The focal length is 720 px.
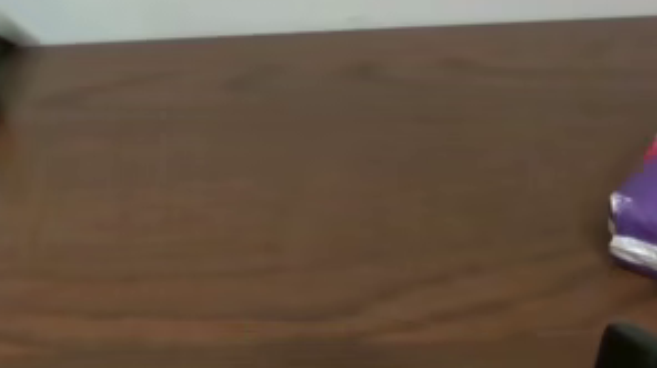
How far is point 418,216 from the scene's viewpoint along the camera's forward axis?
406mm

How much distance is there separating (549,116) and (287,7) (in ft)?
0.754

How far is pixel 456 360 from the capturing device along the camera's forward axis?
0.322 m

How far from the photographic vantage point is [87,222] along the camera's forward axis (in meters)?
0.391

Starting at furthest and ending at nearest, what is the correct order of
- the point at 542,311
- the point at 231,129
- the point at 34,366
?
1. the point at 231,129
2. the point at 542,311
3. the point at 34,366

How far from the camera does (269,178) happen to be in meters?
0.433

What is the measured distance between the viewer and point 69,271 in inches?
14.05

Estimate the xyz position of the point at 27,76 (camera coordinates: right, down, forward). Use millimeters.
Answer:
(-238, -85, 539)

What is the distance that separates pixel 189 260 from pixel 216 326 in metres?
0.050

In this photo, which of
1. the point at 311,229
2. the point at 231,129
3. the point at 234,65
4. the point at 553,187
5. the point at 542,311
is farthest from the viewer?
the point at 234,65

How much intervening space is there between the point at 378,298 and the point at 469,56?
0.943ft

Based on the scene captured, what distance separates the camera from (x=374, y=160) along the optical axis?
452mm

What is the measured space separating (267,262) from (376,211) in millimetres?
73

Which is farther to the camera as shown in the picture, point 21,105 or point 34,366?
point 21,105

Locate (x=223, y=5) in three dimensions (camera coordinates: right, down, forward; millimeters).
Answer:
(-89, -151, 595)

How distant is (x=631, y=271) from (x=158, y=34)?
40.4 cm

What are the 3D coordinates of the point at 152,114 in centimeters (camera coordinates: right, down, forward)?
(-12.5, -4.9, 49.5)

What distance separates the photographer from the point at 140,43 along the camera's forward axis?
59.4cm

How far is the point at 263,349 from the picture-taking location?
32.2 cm

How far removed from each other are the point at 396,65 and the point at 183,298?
0.292 m

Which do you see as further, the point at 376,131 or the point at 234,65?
the point at 234,65

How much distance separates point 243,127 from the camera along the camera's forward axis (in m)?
0.483

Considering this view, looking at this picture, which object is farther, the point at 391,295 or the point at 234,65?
the point at 234,65
